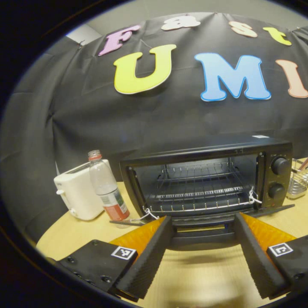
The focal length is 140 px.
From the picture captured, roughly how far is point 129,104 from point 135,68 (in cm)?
23.6

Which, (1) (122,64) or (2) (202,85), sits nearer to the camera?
(2) (202,85)

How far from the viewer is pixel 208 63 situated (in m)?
0.463

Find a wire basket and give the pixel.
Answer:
(300, 179)

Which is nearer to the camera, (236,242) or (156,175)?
(236,242)

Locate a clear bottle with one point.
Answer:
[106, 188]

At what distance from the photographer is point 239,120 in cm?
48.4

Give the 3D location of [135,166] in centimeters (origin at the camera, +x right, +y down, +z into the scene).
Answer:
(-3.6, 2.8, 26.0)

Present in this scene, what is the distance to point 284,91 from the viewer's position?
0.377m

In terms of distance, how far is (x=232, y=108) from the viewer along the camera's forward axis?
48.1cm

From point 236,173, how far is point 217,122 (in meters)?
0.281

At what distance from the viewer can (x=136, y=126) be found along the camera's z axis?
600mm

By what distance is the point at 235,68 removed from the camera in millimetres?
436

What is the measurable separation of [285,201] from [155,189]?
0.362 meters

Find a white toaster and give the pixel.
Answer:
[74,194]

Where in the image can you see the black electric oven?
(203,179)

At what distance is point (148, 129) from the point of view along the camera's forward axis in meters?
0.591

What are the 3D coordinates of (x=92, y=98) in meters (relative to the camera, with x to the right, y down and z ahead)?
(-0.355, -0.321, 0.622)

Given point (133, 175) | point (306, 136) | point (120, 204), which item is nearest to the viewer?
point (133, 175)

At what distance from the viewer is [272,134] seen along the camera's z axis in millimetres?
447

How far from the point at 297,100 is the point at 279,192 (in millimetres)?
664
